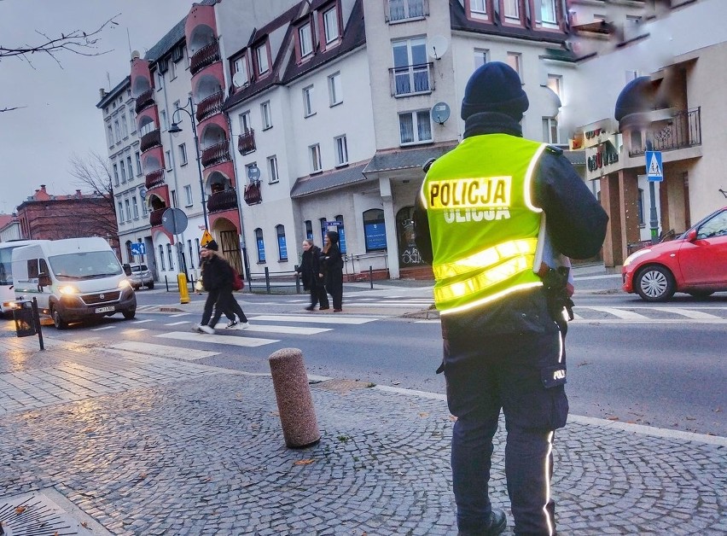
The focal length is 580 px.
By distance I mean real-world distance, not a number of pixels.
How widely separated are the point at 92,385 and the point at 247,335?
4.39m

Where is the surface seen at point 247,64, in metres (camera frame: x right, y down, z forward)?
(-6.68, -11.68, 33.41)

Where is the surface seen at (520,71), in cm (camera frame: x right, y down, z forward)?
(741, -926, 2742)

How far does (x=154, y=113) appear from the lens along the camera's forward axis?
44625mm

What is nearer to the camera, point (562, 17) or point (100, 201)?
point (562, 17)

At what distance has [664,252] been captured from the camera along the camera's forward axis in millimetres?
10883

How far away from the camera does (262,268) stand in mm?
33781

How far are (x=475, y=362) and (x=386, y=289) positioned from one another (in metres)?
18.9

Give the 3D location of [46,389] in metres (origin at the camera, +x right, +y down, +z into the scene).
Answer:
(-4.02, 1.54, 7.39)

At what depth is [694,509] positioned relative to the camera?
9.62 ft

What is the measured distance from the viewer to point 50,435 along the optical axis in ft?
17.1

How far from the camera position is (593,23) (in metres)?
11.3

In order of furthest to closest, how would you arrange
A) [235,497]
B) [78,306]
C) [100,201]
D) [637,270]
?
[100,201] > [78,306] > [637,270] > [235,497]

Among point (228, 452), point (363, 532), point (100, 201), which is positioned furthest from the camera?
point (100, 201)

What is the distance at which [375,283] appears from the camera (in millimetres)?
24438

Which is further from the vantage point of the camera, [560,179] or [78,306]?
[78,306]

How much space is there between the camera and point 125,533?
125 inches

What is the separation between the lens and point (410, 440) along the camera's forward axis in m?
4.25

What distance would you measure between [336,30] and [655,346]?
78.6 feet

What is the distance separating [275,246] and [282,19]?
41.7 ft

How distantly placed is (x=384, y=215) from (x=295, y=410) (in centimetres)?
2224

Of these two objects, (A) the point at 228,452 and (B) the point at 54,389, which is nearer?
(A) the point at 228,452

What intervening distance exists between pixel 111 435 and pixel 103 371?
3.77 m
